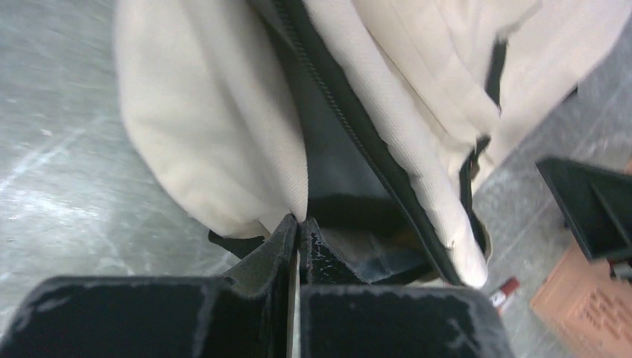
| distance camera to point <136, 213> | 0.216m |
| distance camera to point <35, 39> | 0.172m |
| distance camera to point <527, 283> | 0.461m |
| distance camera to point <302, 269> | 0.085m |
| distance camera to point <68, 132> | 0.188m |
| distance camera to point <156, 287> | 0.033m |
